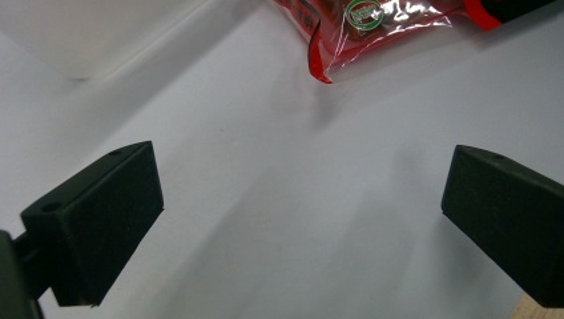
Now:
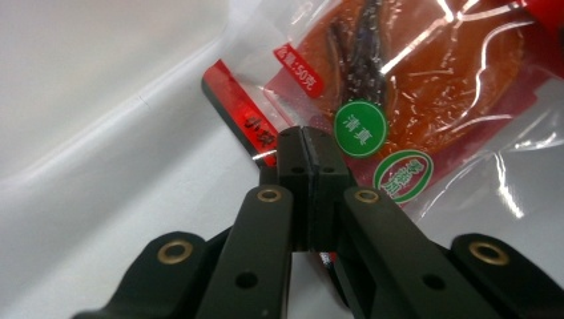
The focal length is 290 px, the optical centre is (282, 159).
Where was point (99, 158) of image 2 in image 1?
[148, 62]
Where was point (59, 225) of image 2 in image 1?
[125, 100]
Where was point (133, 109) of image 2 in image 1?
[169, 33]
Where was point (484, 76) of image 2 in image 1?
out of view
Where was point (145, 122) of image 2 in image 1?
[177, 39]
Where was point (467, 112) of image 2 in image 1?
out of view
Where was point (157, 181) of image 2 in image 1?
[187, 69]
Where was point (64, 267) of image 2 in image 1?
[130, 121]
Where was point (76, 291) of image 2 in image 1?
[138, 133]
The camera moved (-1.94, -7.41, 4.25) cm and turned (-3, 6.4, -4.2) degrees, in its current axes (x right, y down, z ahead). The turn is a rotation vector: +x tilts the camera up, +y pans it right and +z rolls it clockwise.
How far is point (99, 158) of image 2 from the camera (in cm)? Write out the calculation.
In image 1: (148, 62)
Lens distortion: small
Without the rotation = (148, 62) rotated by (3, -6.4, 4.2) degrees = (112, 27)
Shift in y = 27 - 158 = -131 px
Pixels from centre = 27 - 159 = -132 px
Depth = (focal length * move down - pixels from centre * move ahead) / shift = (290 * (-7.41) - (-132) * 4.25) / (-131) = (-2148.9 - (-561)) / (-131) = -1587.9 / (-131) = 12.1 cm
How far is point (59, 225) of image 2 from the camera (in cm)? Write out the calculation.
In image 1: (125, 100)
Lens distortion: small
Without the rotation = (125, 100) rotated by (3, -6.4, 4.2) degrees = (84, 66)
Shift in y = 66 - 225 = -159 px
Pixels from centre = 66 - 159 = -93 px
Depth = (focal length * move down - pixels from centre * move ahead) / shift = (290 * (-7.41) - (-93) * 4.25) / (-159) = (-2148.9 - (-395.25)) / (-159) = -1753.65 / (-159) = 11.0 cm
